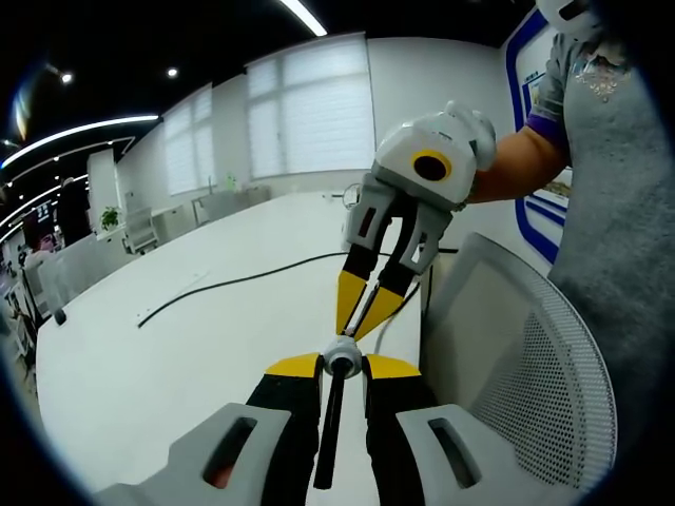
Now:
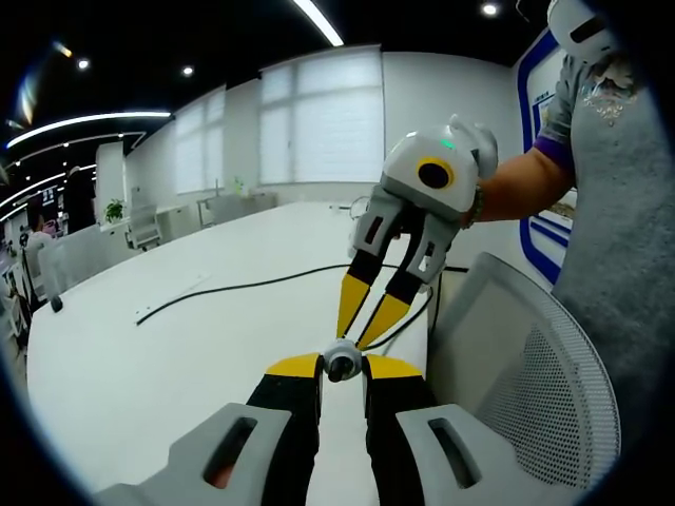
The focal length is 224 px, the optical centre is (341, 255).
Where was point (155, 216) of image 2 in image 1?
[150, 219]
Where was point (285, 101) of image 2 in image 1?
[272, 94]
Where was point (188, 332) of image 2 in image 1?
[187, 330]
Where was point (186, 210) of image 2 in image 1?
[180, 210]
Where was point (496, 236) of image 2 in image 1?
[488, 215]
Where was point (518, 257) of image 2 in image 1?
[513, 237]
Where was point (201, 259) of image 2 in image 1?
[198, 258]
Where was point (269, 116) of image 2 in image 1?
[257, 110]
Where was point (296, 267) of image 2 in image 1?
[291, 258]
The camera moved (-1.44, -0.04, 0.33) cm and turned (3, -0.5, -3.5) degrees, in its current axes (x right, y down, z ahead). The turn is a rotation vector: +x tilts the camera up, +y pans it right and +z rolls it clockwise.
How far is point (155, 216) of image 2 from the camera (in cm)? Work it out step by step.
Same point in image 1: (150, 219)
Lens distortion: too large to triangulate
Depth by eye ≈ 236.4 cm
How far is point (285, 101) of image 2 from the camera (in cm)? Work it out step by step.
Same point in image 1: (272, 94)
Lens distortion: too large to triangulate
Depth by eye ≈ 241.1 cm
